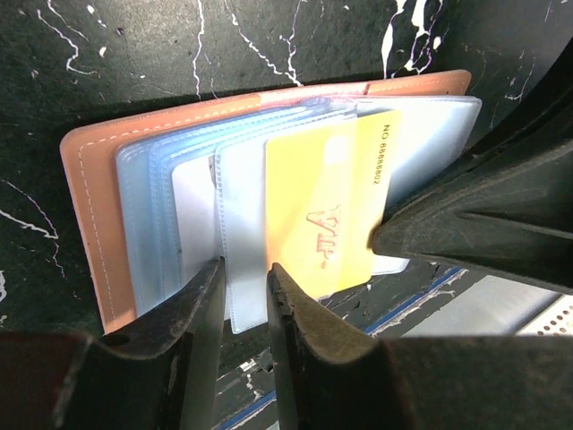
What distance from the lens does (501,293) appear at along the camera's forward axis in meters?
0.480

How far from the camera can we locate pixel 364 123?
13.8cm

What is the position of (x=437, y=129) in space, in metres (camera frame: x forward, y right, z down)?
(0.156, 0.058, -0.033)

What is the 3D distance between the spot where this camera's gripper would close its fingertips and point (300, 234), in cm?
2.6

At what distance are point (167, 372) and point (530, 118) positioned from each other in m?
0.153

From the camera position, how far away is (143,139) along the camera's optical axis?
10.2 centimetres

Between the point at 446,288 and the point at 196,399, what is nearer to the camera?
the point at 196,399

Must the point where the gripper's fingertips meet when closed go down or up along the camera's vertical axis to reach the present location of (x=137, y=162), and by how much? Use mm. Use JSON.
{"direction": "up", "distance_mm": 33}

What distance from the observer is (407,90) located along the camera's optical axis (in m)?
0.154

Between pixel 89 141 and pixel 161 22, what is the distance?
0.114 feet

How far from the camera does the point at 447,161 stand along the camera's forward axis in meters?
0.168

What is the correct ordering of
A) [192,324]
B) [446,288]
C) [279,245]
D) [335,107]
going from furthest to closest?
[446,288] → [279,245] → [335,107] → [192,324]

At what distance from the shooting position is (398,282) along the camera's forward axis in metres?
0.285

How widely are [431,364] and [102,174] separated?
0.094m

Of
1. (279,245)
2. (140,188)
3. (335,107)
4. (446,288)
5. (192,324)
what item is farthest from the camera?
(446,288)

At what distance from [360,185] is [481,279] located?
300mm

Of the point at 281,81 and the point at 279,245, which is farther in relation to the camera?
the point at 279,245

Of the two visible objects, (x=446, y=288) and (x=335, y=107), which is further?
(x=446, y=288)

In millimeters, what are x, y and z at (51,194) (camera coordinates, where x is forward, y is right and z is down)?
(101, -65, -6)

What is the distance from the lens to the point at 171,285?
132 millimetres

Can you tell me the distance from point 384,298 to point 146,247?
8.32 inches

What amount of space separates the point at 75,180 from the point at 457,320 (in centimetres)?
43.6

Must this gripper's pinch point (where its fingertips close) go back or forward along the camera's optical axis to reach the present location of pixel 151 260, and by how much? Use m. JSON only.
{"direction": "back", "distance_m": 0.026}

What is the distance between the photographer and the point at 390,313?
12.22 inches

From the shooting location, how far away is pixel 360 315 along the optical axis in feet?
0.933

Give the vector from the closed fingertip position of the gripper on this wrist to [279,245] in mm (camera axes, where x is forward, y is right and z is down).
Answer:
(3, 14, -8)

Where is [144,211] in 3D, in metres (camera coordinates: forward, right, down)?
(0.111, -0.042, -0.001)
